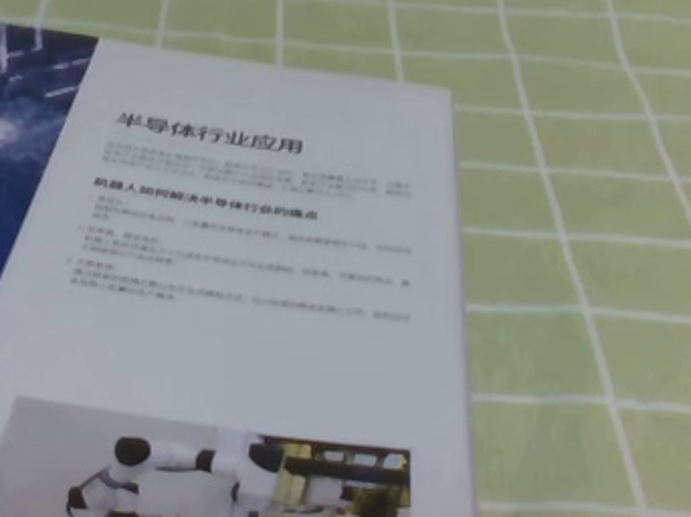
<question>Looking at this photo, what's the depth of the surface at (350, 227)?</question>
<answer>40.3 cm.</answer>
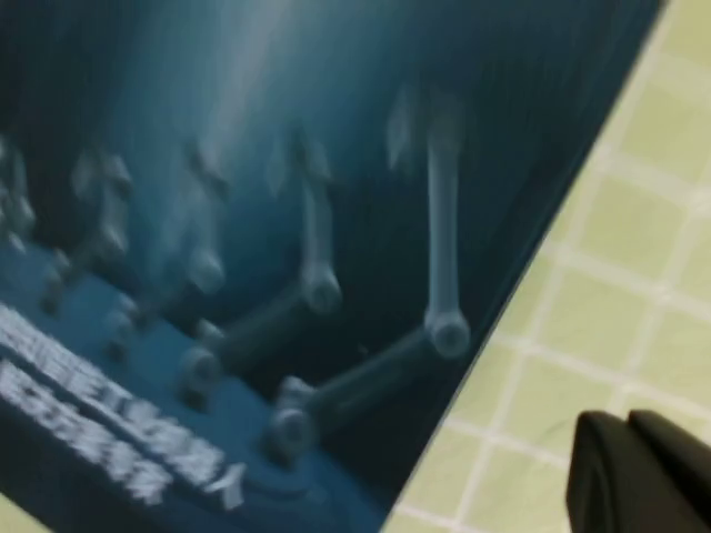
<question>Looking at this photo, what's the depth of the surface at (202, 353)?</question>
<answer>26.8 cm.</answer>
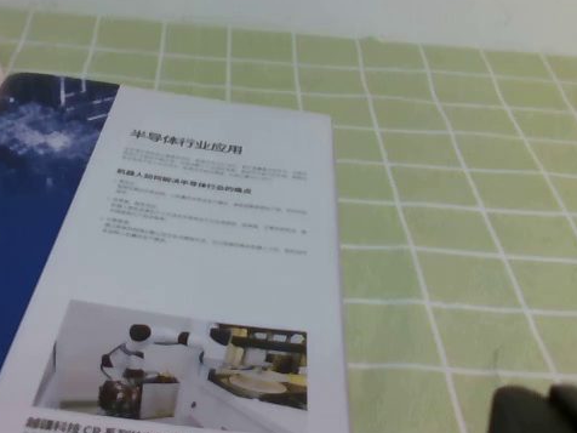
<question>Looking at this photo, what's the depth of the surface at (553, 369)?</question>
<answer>33.6 cm.</answer>
